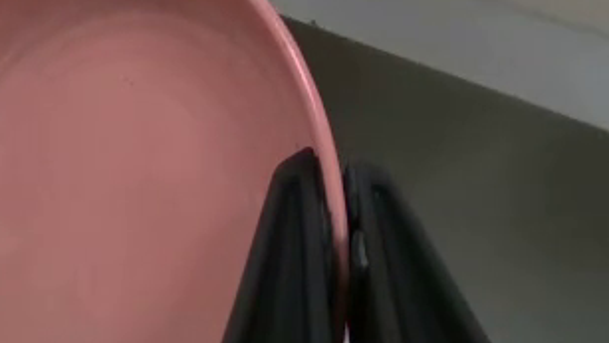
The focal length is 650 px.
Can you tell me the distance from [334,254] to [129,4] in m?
0.092

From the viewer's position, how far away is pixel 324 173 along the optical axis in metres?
0.107

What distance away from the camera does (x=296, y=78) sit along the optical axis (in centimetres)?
11.4

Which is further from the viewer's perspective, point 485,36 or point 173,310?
point 485,36

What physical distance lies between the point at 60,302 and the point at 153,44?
7.1 cm

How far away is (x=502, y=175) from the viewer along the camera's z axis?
2.219ft

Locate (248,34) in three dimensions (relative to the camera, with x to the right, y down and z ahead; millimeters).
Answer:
(-12, -29, 137)

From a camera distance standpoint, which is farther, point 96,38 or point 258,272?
point 96,38

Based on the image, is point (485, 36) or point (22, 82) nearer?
point (22, 82)

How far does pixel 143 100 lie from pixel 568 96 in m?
0.189

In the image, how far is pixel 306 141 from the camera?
0.126m

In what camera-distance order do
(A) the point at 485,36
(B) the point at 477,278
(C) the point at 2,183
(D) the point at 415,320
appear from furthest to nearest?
(B) the point at 477,278, (A) the point at 485,36, (C) the point at 2,183, (D) the point at 415,320

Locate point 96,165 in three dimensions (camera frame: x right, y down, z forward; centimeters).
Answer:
(-5.4, -0.1, 16.5)

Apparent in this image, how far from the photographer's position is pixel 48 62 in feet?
0.571

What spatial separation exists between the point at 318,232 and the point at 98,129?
91mm

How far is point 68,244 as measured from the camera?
0.168 m

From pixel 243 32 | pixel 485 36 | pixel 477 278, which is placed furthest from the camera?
pixel 477 278

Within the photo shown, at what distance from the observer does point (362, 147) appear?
693mm

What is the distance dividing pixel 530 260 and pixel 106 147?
514 mm

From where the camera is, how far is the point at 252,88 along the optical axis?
138 mm

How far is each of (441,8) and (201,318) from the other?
0.184 m

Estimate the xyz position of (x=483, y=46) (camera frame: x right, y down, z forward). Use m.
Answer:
(0.075, -0.052, 0.277)

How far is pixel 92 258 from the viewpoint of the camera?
16.3 cm
